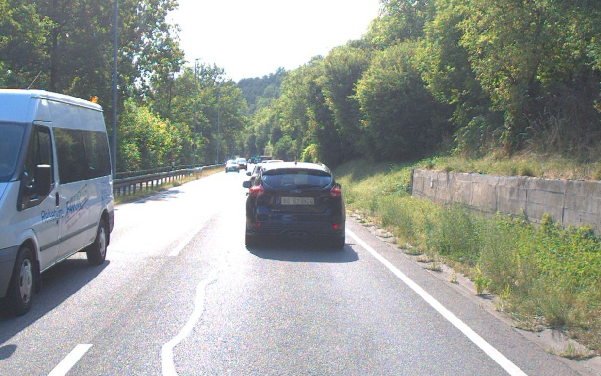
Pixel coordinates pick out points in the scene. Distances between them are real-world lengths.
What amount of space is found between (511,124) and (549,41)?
2.46m

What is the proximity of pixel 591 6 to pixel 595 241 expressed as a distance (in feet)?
15.5

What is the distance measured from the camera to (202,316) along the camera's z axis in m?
7.56

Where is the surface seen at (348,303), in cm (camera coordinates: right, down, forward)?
(50, 117, 839)

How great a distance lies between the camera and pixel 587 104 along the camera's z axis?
17.4m

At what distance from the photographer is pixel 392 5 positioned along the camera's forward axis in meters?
46.1

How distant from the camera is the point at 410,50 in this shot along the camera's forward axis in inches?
1486

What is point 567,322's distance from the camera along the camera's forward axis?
7403 mm

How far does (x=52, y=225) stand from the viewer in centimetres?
940

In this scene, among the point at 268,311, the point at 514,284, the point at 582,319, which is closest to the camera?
the point at 582,319

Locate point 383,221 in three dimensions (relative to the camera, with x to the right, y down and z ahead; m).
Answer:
(2.00, 0.78, 18.90)

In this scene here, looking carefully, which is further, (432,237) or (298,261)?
(432,237)

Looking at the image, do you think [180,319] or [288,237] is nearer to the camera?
[180,319]

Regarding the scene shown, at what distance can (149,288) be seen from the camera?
910cm

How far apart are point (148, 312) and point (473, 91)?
2095cm

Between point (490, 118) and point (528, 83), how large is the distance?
18.1 feet

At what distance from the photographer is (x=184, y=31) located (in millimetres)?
63002

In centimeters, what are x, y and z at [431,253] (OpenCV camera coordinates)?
(218, 102, 1307)

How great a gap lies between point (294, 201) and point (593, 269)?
5302mm

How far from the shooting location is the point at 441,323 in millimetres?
7341

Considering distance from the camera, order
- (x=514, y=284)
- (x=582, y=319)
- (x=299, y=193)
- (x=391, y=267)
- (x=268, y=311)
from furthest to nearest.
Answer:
1. (x=299, y=193)
2. (x=391, y=267)
3. (x=514, y=284)
4. (x=268, y=311)
5. (x=582, y=319)

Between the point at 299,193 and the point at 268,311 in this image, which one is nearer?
the point at 268,311

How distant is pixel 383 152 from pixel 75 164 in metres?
34.2
